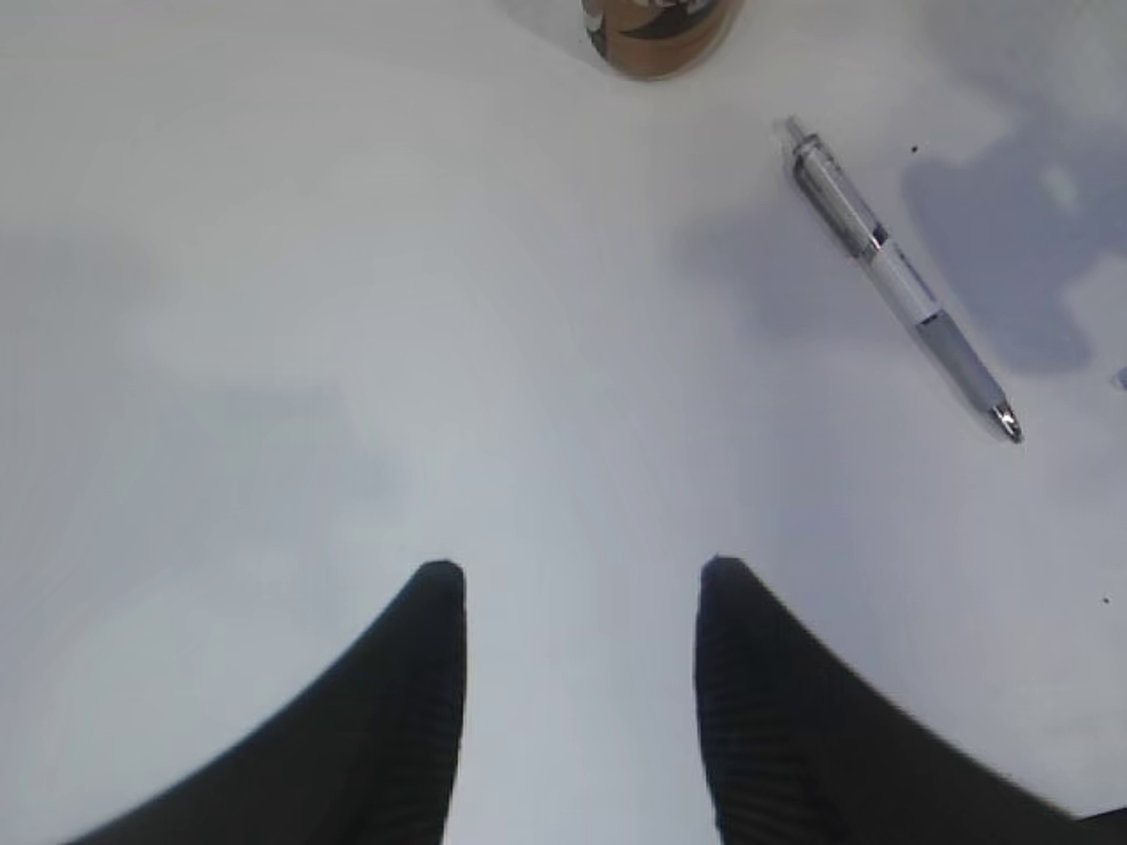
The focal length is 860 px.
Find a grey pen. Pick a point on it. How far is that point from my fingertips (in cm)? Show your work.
Where the fingertips would meet: pixel (581, 622), depth ~ 12.0 cm
Grey pen: pixel (816, 168), depth ~ 33.3 cm
Forward = object depth - fingertip depth = 33.3 - 12.0 = 21.3 cm
Right of the fingertips ~ 9.4 cm
Down from the fingertips ~ -11.8 cm
Straight-line distance = sqrt(forward**2 + right**2 + down**2) = sqrt(21.3**2 + 9.4**2 + (-11.8)**2) = 26.1 cm
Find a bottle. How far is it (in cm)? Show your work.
Location: (652, 39)
Edge pixels: (592, 39), (719, 39)
Size in the image = 719 - 592 = 127 px
Physical size ~ 4.9 cm
Distance from the camera = focal length * physical size / size in the image = 860 * 4.9 / 127 = 33.2 cm
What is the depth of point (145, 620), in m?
0.343
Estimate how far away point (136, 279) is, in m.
0.361
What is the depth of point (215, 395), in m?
0.351
